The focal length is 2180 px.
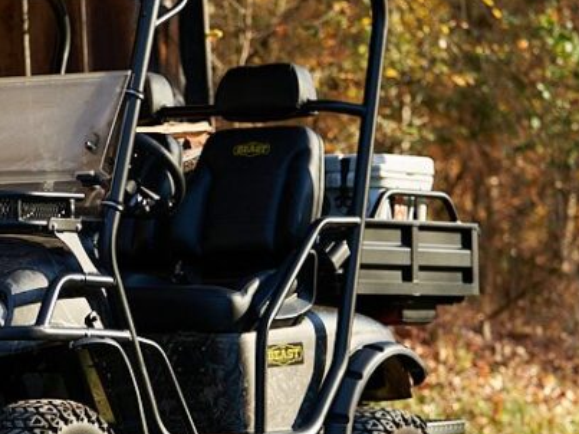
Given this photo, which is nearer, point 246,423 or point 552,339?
point 246,423

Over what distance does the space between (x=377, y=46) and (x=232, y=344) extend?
5.01 feet

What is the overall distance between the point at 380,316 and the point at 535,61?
32.8 ft

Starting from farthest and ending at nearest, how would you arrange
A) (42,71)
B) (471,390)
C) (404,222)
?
(471,390)
(42,71)
(404,222)

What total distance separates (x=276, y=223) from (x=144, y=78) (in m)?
0.80

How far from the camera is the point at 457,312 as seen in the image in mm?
19260

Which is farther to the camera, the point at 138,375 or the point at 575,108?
the point at 575,108

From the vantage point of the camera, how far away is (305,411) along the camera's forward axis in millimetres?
8499

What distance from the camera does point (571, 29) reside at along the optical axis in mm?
19396

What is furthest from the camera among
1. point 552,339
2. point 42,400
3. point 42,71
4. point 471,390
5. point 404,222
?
point 552,339

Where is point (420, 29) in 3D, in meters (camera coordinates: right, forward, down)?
(0.98, 16.68, -1.42)

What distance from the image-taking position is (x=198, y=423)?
8.13 m

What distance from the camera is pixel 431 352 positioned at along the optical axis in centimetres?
1693

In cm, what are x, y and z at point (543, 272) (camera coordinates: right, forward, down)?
(248, 2161, 54)

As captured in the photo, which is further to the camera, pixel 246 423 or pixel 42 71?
pixel 42 71

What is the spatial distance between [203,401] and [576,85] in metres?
11.7

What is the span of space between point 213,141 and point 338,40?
27.7 feet

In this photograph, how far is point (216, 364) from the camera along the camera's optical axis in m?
8.10

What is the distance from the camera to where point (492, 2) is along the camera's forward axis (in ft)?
57.6

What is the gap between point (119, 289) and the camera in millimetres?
7423

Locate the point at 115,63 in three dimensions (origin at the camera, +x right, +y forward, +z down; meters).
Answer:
(-0.99, 12.42, -0.87)

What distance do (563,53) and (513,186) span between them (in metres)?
3.47

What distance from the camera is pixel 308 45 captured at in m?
17.3
